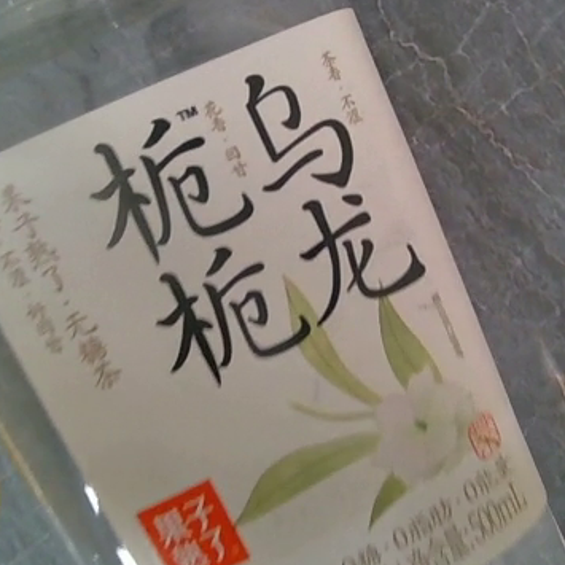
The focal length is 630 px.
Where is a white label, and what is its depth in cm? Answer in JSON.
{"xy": [214, 269], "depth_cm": 7.8}
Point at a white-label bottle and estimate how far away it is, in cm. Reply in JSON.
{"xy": [171, 239], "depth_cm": 7.7}
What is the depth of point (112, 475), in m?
0.078
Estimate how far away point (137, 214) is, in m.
0.076
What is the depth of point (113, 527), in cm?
8.0
